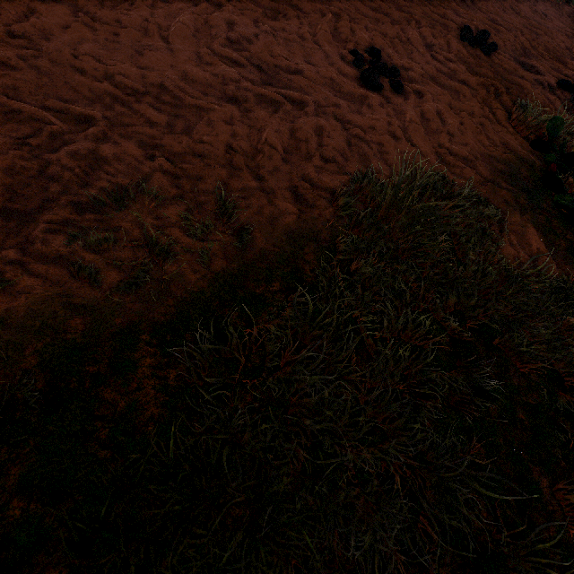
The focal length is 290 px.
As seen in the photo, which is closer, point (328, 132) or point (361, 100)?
point (328, 132)

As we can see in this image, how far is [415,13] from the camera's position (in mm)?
3885

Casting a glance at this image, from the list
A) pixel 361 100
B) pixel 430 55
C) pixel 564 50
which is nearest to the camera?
pixel 361 100

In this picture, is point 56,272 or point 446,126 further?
point 446,126

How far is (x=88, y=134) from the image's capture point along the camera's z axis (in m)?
1.46

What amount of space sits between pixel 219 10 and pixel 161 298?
2.79m

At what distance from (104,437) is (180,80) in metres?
2.10

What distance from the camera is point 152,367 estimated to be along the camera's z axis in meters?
1.04

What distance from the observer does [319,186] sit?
68.8 inches

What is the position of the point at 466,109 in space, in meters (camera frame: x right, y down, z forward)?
(1.77, -1.74, 2.82)

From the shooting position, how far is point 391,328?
1.30 m

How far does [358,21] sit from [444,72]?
43.8 inches

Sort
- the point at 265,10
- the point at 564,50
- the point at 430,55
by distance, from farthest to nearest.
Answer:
the point at 564,50, the point at 430,55, the point at 265,10

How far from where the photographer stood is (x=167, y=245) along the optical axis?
3.99 ft

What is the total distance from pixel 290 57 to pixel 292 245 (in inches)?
77.3

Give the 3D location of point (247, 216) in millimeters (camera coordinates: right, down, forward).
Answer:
(-202, -365, 1489)

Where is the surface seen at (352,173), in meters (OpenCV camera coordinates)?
(0.43, -0.74, 1.88)

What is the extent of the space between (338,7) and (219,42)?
1.97 metres

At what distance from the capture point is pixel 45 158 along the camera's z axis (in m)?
1.34

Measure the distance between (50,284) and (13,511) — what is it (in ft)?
2.36

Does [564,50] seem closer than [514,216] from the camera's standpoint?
No

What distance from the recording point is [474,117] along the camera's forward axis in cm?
280

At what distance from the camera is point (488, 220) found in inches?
77.4
